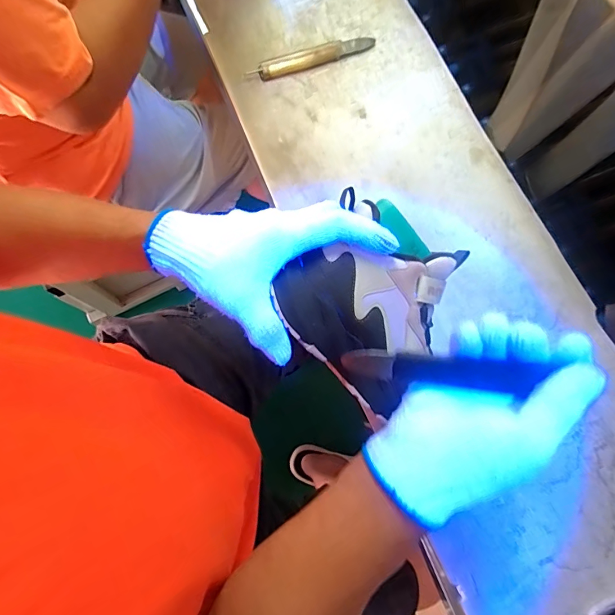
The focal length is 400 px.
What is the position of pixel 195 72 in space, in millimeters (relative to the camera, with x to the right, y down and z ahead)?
(-245, -512, 863)

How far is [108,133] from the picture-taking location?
0.629m

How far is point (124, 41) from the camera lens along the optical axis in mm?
435

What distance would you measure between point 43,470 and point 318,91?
0.537 metres

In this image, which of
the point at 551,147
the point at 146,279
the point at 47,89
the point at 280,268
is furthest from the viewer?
the point at 146,279

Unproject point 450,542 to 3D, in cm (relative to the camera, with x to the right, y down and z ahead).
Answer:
(15.0, 24.7, 42.2)

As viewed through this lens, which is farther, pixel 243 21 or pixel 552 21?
pixel 243 21

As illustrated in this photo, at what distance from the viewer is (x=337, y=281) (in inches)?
12.82

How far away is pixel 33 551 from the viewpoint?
0.201 metres

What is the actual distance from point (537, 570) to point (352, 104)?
58.7 centimetres

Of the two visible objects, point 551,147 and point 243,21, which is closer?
point 551,147

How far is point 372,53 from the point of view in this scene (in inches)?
22.33

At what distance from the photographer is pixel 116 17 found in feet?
1.385

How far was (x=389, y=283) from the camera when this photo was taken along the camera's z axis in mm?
337

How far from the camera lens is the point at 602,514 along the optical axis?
42.1 centimetres

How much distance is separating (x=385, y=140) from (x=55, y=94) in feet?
1.257

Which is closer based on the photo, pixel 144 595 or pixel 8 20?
pixel 144 595

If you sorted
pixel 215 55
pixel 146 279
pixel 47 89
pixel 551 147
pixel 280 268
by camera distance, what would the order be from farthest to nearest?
pixel 146 279 → pixel 215 55 → pixel 551 147 → pixel 47 89 → pixel 280 268

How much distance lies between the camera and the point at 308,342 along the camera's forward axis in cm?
32.3

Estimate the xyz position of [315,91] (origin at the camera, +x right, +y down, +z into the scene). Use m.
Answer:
(0.011, -0.299, 0.553)

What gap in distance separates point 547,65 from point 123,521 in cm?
57.8

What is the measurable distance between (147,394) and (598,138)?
521 millimetres

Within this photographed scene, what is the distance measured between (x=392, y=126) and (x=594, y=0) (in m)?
0.226
